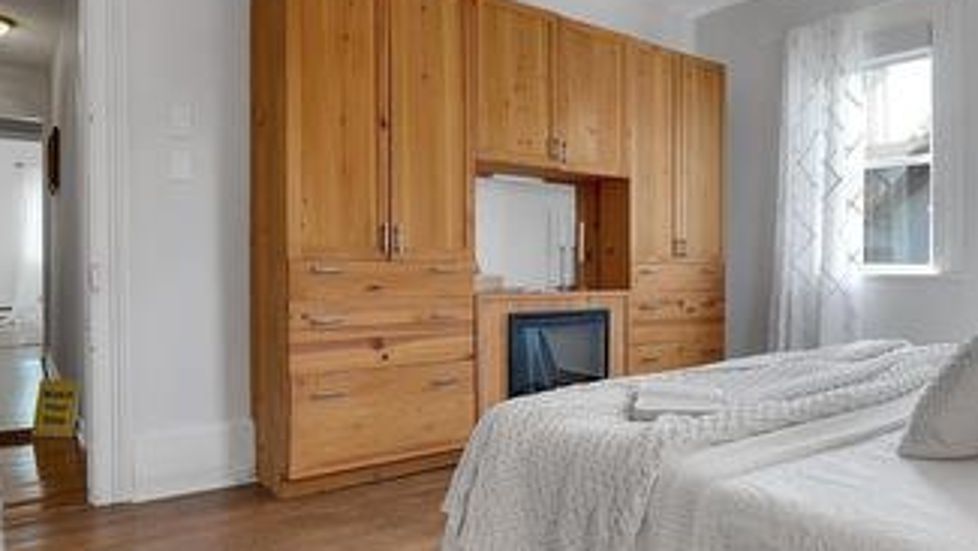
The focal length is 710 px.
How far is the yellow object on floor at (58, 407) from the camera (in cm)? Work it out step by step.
Edges: (55, 377), (55, 438)
Actual size ≈ 33.6 cm
Size in the image = 438 − 377 = 61 px
Depth = focal length × actual size / size in the image = 710 × 33.6 / 61 = 391.1 cm
